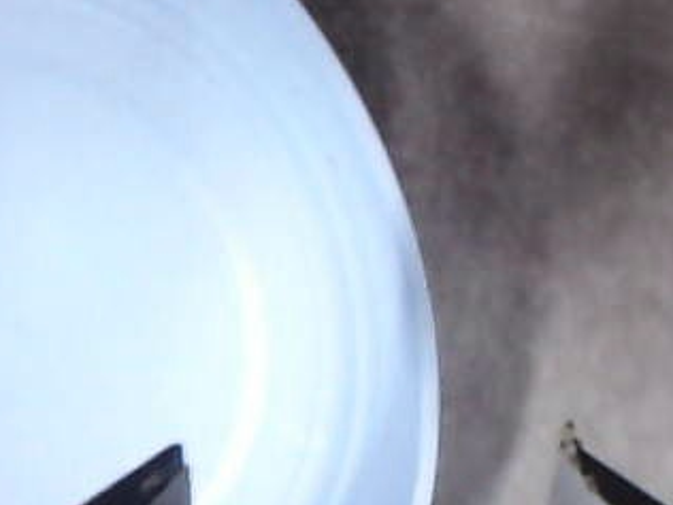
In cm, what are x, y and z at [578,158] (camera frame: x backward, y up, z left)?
(-16.0, 1.6, -4.1)

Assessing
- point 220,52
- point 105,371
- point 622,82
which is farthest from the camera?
point 105,371

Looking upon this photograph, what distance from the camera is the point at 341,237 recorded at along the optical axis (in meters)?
0.174

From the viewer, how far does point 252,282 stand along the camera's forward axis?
187 millimetres

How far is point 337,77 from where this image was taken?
6.07 inches

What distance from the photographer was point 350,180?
0.167 meters

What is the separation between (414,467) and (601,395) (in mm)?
36

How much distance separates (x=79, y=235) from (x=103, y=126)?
2.4 centimetres

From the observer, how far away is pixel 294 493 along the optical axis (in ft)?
0.621

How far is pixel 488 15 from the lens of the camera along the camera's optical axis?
16.2 centimetres

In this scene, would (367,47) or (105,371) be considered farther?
(105,371)

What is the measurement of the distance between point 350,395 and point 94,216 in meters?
0.065

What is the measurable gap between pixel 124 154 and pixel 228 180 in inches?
0.92

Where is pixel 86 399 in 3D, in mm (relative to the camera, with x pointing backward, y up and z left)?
(-207, -32, 54)

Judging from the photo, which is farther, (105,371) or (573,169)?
(105,371)

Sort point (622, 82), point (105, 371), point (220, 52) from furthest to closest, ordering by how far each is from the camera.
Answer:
point (105, 371), point (220, 52), point (622, 82)

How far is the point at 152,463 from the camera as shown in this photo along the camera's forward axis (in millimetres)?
122

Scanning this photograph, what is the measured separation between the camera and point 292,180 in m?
0.178

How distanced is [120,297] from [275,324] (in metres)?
0.036

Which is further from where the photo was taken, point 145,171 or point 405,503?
point 145,171

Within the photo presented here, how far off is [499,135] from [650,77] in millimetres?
26

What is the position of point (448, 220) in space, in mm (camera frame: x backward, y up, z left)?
(-171, 6, -20)

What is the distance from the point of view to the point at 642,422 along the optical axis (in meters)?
0.164
